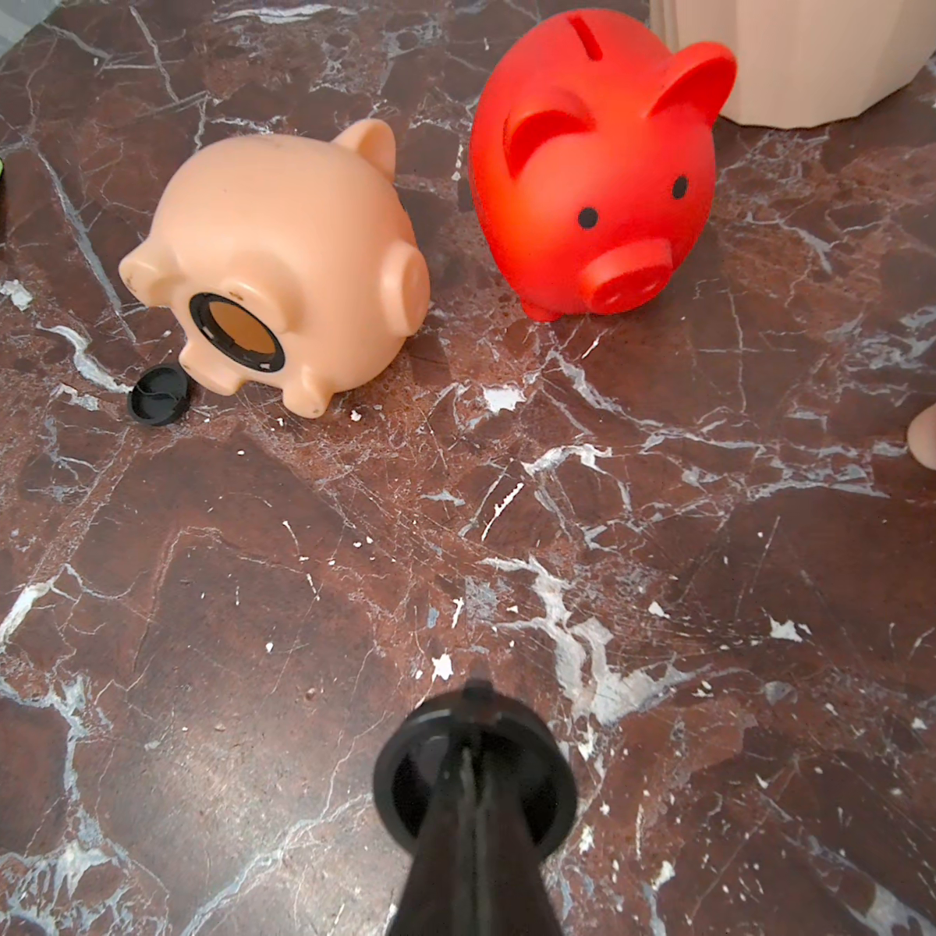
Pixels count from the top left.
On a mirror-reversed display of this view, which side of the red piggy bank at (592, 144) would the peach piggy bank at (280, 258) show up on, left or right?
Right.
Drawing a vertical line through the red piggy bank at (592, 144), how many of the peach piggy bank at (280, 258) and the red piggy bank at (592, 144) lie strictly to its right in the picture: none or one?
None.
